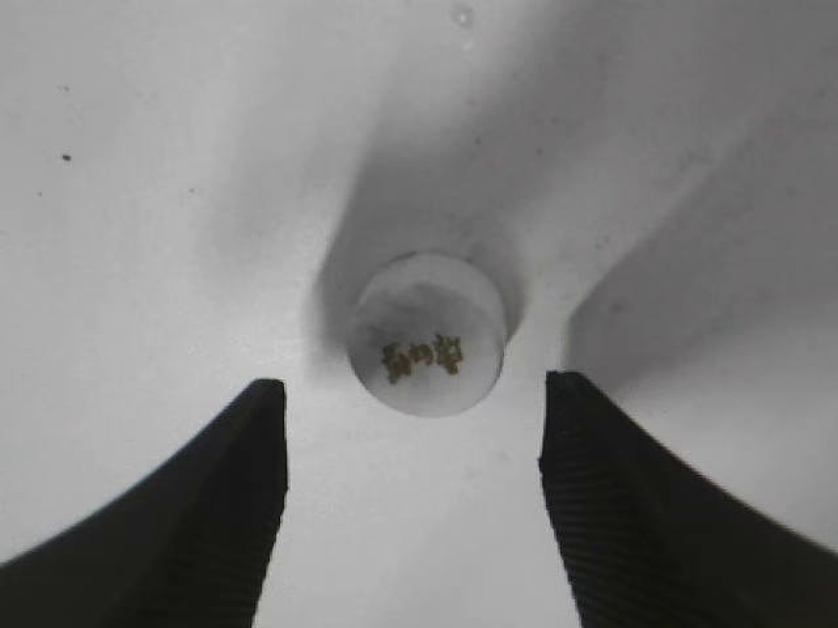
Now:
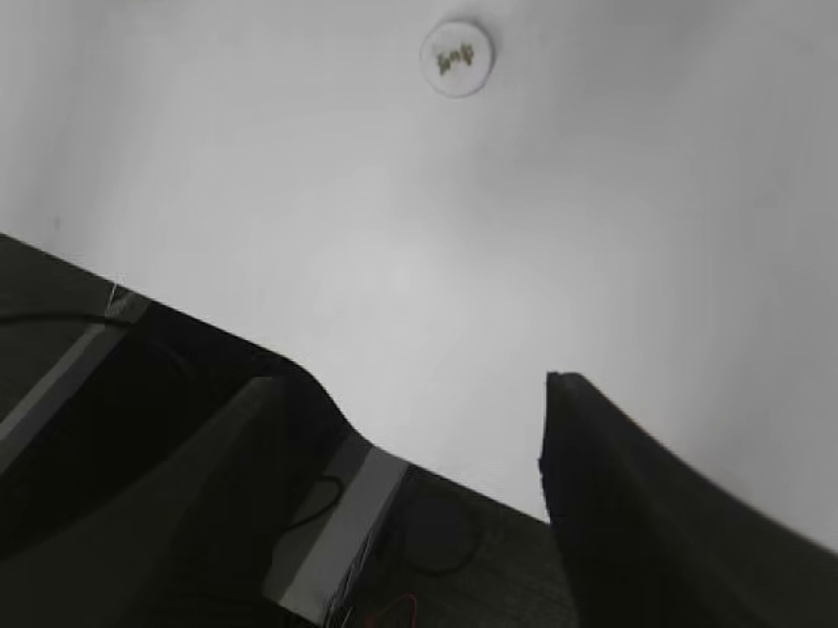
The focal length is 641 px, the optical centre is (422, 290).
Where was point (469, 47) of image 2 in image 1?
[454, 342]
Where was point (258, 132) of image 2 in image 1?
[50, 382]
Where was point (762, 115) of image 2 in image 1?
out of view
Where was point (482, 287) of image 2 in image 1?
out of view
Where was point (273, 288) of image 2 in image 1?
hidden
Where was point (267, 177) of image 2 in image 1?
[80, 446]
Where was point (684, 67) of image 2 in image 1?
out of view
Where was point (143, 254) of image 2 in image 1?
out of view
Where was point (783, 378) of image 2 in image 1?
out of view
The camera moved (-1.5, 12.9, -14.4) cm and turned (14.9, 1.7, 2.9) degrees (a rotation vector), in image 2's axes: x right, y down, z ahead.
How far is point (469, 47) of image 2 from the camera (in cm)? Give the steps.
Match in image 1: (454, 342)
Lens distortion: small
Corrected for the turn = (454, 342) rotated by (-14.9, -1.7, -2.9) degrees = (443, 516)
Parallax in y = 516 − 47 = 469 px
Pixels from centre = 516 − 290 = 226 px
Depth = (focal length × move down − pixels from centre × move ahead) / parallax = (641 × 12.9 − 226 × (-14.4)) / 469 = (8268.9 − (-3254.4)) / 469 = 11523.3 / 469 = 24.6 cm
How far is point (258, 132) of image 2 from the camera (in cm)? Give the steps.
Match in image 1: (50, 382)
Lens distortion: small
Corrected for the turn = (50, 382) rotated by (-14.9, -1.7, -2.9) degrees = (3, 589)
Parallax in y = 589 − 132 = 457 px
Pixels from centre = 589 − 290 = 299 px
Depth = (focal length × move down − pixels from centre × move ahead) / parallax = (641 × 12.9 − 299 × (-14.4)) / 457 = (8268.9 − (-4305.6)) / 457 = 12574.5 / 457 = 27.5 cm
